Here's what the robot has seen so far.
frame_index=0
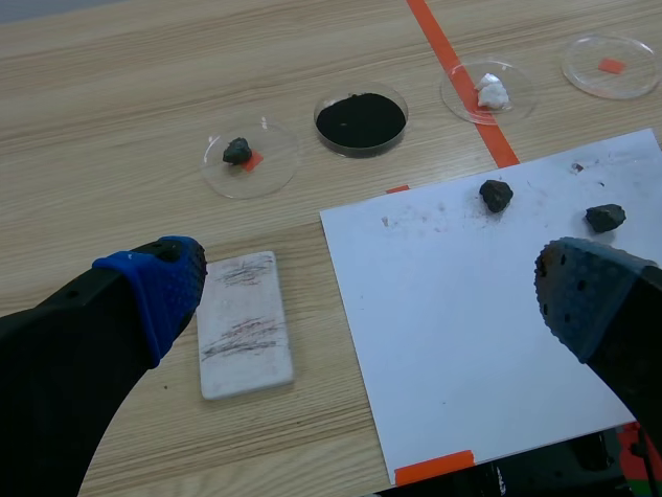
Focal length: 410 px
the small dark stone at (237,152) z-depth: 36.4 centimetres
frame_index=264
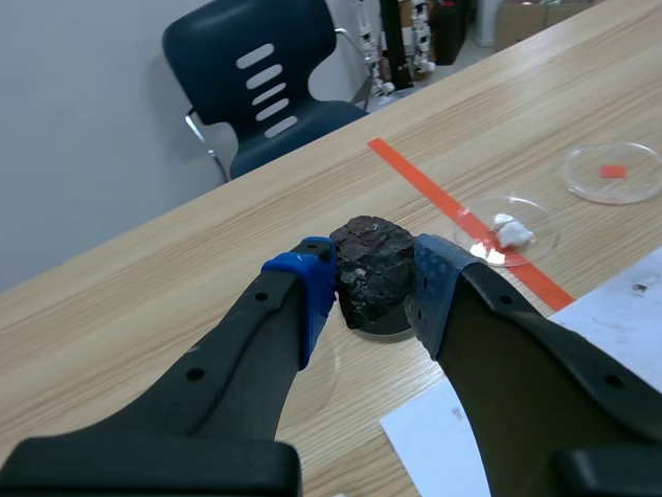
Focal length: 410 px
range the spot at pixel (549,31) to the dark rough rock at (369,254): 66.7 centimetres
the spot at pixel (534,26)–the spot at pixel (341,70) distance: 90.0 centimetres
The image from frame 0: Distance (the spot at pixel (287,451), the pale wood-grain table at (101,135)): 34.9 centimetres
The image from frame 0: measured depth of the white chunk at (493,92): 38.5 centimetres
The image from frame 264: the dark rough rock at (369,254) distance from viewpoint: 14.2 centimetres
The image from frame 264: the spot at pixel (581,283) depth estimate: 32.8 centimetres
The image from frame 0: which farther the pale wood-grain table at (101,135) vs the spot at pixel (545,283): The pale wood-grain table at (101,135)
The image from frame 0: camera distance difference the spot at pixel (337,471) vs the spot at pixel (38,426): 18.8 centimetres
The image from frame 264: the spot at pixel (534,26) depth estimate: 185.5 centimetres
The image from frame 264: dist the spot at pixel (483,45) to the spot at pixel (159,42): 174.3 centimetres
